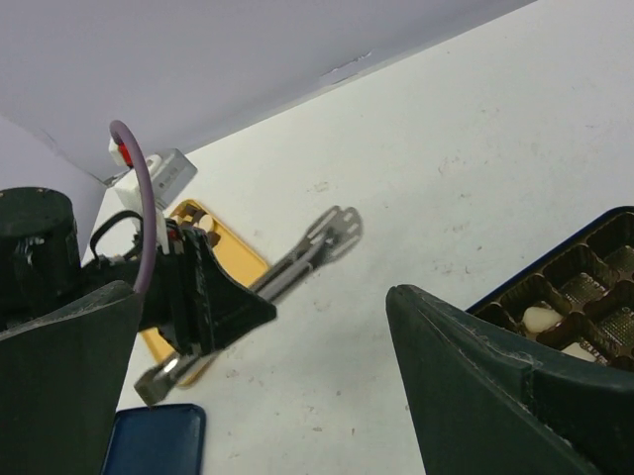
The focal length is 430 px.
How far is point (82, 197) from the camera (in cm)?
104.4
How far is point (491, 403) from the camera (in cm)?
8.2
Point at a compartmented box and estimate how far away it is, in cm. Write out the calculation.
Position in the image: (613, 279)
Opposite edges: (580, 347), (627, 206)
Apparent size = √((627 − 580)² + (347 − 206)²) = 149 px
Physical size ≈ 12.5 cm
Distance = focal length × physical size ÷ apparent size = 430 × 12.5 ÷ 149 = 36.1 cm
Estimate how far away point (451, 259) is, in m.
0.477
